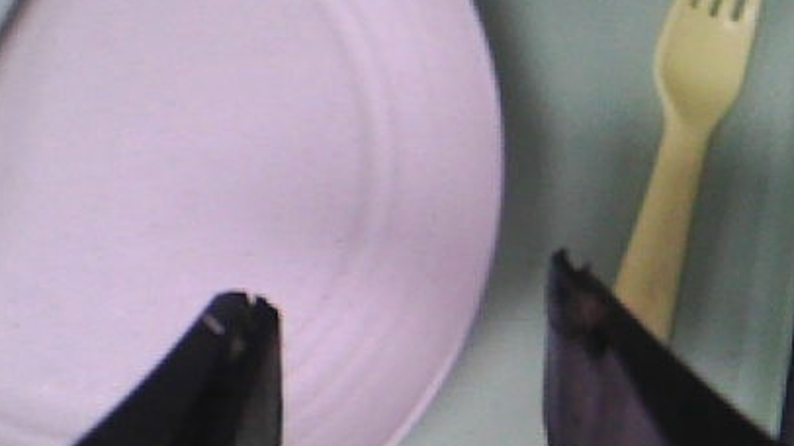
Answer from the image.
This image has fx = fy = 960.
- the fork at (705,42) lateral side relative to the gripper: right
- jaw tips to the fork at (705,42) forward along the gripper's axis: 17 cm
